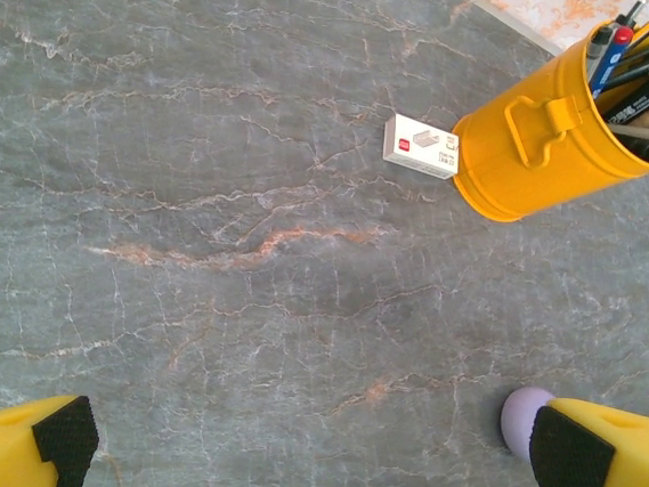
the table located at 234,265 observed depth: 26 cm
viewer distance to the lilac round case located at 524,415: 30 cm
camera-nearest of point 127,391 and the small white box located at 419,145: Point 127,391
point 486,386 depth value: 31 cm
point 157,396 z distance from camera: 23 cm
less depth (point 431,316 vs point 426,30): Point 431,316
